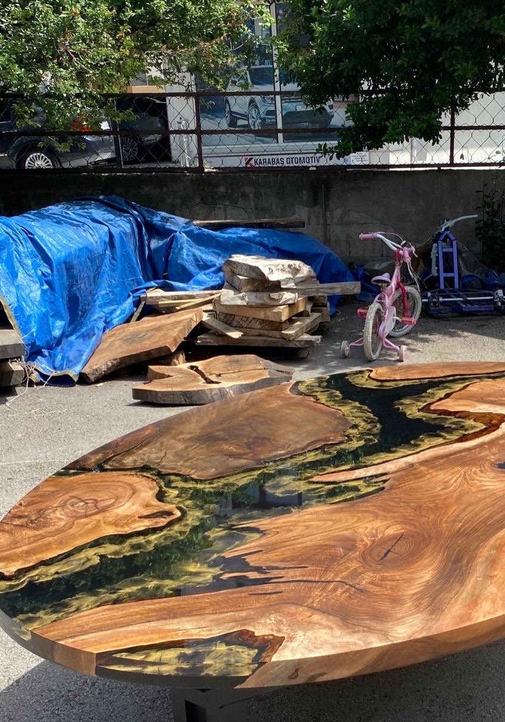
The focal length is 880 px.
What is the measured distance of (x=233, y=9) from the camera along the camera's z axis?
8.65m

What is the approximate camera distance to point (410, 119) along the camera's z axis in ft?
24.5

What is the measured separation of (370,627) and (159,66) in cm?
814

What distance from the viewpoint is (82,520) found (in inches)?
80.3

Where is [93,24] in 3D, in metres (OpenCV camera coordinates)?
(-1.29, -2.72, 7.61)

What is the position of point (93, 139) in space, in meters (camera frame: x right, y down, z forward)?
(-1.70, -2.36, 9.92)

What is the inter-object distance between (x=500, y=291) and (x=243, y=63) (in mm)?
3881

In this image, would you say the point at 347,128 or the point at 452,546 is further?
the point at 347,128

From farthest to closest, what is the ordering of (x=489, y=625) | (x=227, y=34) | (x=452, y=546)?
(x=227, y=34) → (x=452, y=546) → (x=489, y=625)

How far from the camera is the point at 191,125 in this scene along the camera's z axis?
38.1 ft

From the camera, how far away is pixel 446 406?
2.72 meters

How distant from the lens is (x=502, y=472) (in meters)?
2.14

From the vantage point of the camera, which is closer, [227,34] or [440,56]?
[440,56]

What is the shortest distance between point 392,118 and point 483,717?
6.09 meters

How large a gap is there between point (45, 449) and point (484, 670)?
9.72 ft

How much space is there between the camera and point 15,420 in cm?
537

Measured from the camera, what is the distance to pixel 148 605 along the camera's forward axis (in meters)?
1.61

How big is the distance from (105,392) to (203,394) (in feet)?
2.75

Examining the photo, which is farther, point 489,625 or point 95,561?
point 95,561

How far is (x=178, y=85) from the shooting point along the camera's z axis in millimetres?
9939

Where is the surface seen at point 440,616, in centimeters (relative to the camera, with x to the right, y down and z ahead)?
(33, 45, 149)

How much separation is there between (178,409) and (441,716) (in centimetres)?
332

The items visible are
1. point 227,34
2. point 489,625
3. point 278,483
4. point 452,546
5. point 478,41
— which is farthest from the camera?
point 227,34
